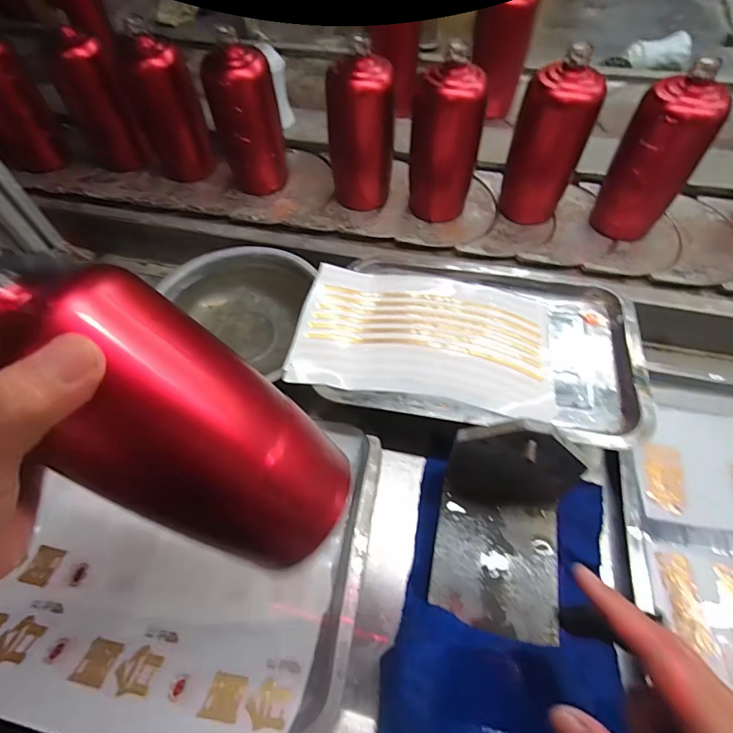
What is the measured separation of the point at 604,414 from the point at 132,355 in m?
0.37

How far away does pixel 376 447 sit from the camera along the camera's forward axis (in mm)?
410

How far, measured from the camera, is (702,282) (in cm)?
50.0

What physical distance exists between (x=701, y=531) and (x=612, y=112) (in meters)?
0.65

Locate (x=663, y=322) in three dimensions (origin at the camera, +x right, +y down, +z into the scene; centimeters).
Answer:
(39.8, -5.9, 57.7)

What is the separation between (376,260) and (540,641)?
391 millimetres

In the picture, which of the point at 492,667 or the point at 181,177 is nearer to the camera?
the point at 492,667

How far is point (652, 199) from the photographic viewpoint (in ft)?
1.63

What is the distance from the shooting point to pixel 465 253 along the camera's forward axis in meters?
0.54

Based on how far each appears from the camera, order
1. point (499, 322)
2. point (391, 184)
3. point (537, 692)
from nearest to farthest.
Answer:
point (537, 692) < point (499, 322) < point (391, 184)

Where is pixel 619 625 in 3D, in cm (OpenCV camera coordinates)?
(12.8, 13.1, 21.8)

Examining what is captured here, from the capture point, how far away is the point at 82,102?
602mm

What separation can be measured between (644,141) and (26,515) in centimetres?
60.5

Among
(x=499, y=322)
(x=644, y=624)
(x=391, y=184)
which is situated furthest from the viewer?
(x=391, y=184)

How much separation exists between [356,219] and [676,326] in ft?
1.47

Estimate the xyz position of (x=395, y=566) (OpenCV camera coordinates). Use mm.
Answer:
(25, 171, 369)

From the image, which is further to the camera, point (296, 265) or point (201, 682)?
point (296, 265)

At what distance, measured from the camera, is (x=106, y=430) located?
6.74 inches

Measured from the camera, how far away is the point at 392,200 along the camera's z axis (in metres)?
0.61

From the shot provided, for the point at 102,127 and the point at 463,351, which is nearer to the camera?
the point at 463,351

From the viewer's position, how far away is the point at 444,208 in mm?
562

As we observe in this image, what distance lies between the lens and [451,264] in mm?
494

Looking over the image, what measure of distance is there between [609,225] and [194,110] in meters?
0.57
